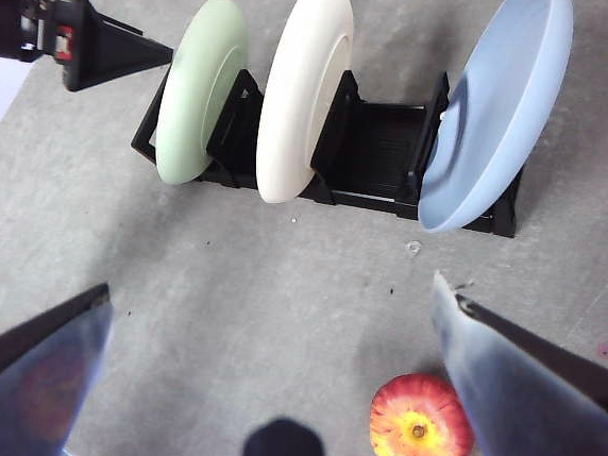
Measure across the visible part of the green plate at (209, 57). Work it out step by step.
Physical size: about 18.5 cm
Edges: (165, 181), (232, 2)
Size in the image = sqrt((232 - 165)^2 + (181 - 2)^2) = 191 px
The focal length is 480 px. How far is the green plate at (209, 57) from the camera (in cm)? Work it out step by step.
Distance = focal length * physical size / size in the image = 480 * 18.5 / 191 = 46.5 cm
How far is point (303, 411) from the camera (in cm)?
41.7
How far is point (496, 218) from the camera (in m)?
0.383
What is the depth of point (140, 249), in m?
0.585
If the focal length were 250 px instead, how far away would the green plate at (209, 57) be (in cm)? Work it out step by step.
Distance = focal length * physical size / size in the image = 250 * 18.5 / 191 = 24.2 cm
